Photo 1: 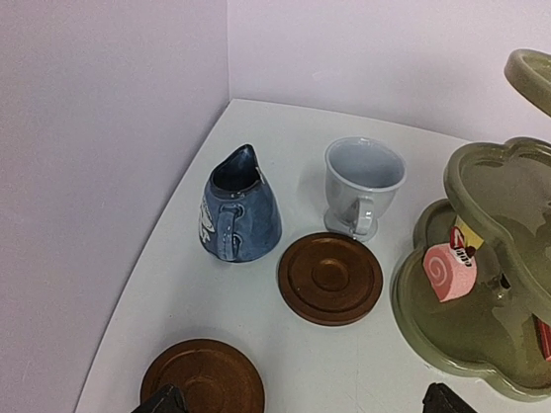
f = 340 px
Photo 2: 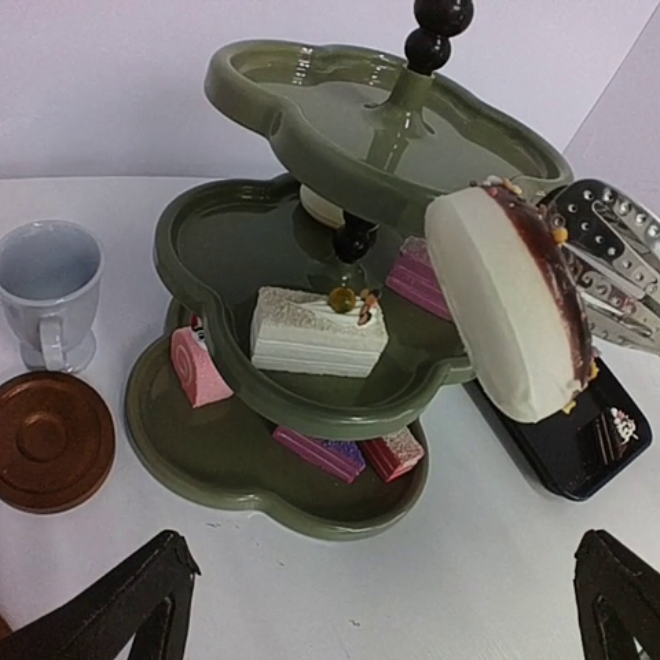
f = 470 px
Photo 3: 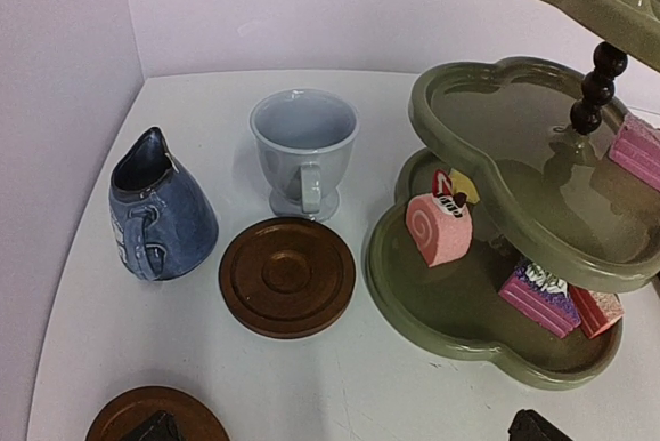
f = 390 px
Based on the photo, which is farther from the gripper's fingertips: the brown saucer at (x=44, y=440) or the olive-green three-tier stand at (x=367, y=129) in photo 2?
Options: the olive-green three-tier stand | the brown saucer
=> the brown saucer
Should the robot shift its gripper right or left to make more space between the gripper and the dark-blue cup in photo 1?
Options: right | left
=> right
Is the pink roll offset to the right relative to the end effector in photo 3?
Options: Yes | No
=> Yes
